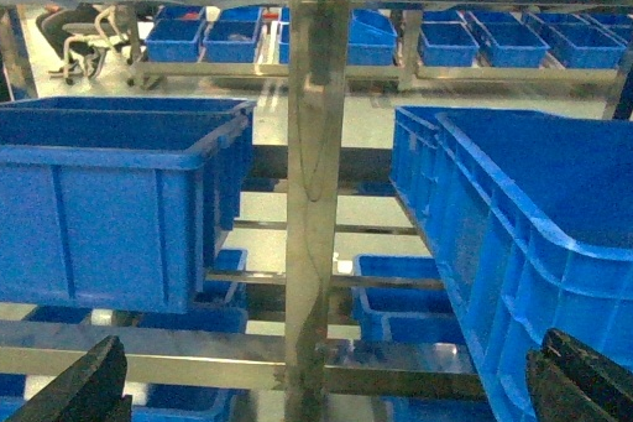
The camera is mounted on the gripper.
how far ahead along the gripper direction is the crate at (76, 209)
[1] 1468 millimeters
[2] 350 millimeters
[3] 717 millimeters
2
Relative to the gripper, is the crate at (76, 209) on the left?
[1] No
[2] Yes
2
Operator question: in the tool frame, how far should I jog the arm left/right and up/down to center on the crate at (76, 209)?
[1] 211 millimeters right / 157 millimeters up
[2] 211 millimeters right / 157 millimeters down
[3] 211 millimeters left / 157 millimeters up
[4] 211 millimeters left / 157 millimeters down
4
